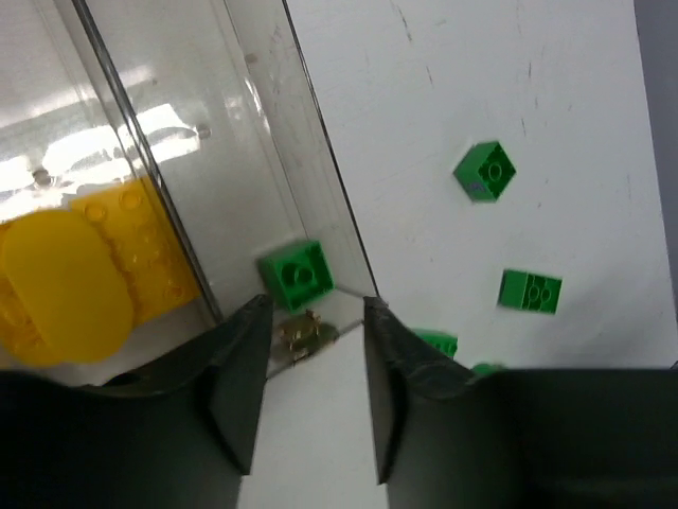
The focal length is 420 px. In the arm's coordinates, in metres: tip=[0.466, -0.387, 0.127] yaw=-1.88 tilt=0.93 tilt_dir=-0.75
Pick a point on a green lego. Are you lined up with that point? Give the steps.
Green lego: pixel (297, 274)
Going straight down, the gripper lands at: (233, 276)
Offset right in the picture ≈ 0.029 m
Offset up in the picture ≈ 0.002 m
Picture right, in the arm's axes = (cos(yaw), sin(yaw)) = (cos(-1.88), sin(-1.88)) = (-0.304, -0.953)
Picture up, in the arm's axes = (-sin(yaw), cos(yaw)) = (0.953, -0.304)
Move = offset right × picture right + offset up × picture up = 0.029 × (-0.304, -0.953) + 0.002 × (0.953, -0.304) = (-0.007, -0.028) m
New position = tip + move = (0.466, -0.387) + (-0.007, -0.028) = (0.459, -0.415) m
Distance to move = √((-0.007)² + (-0.028)²) = 0.029 m
Lined up (within 0.02 m)? 0.029 ≥ 0.02, so no
